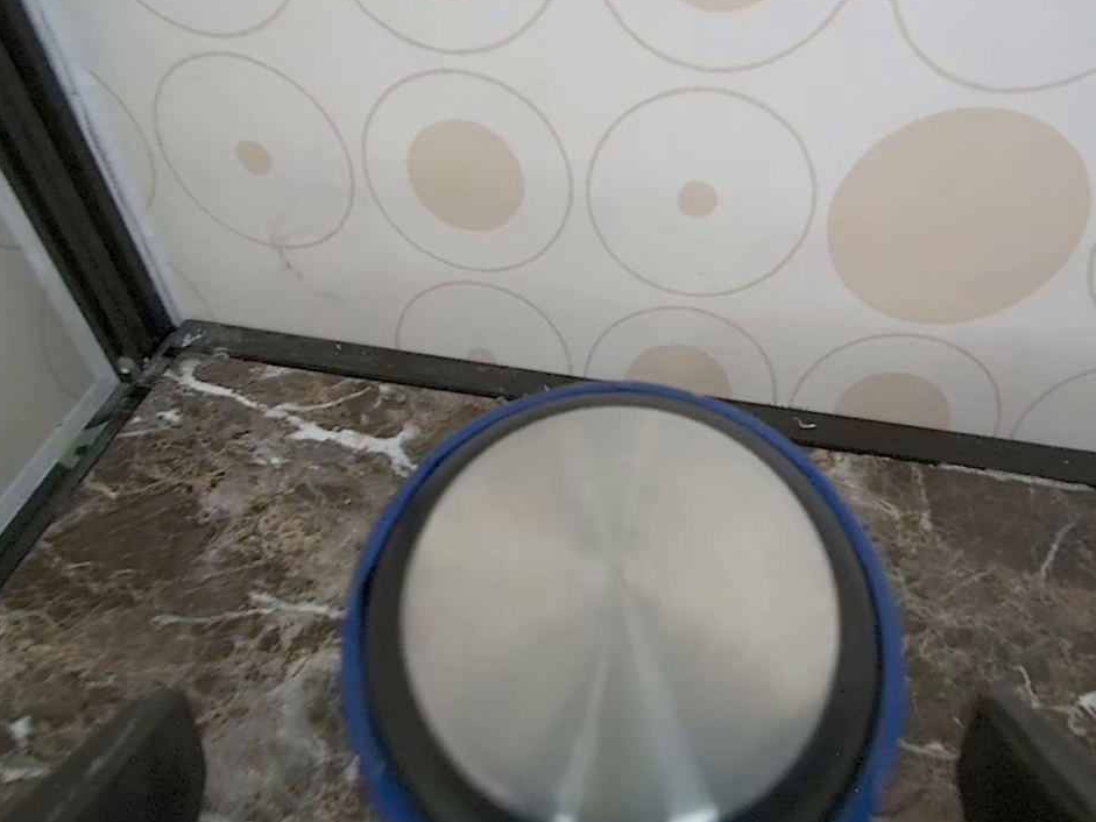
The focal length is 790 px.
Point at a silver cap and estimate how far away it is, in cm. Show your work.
Pixel: (619, 607)
Edge pixels: (400, 622), (838, 622)
Span in pixels = 838 - 400 = 438 px
Real span ≈ 4.8 cm
Depth = focal length × real span / span in pixels = 790 × 4.8 / 438 = 8.7 cm
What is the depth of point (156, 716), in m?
0.088
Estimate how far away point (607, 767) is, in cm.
7.6
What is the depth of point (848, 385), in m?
0.409
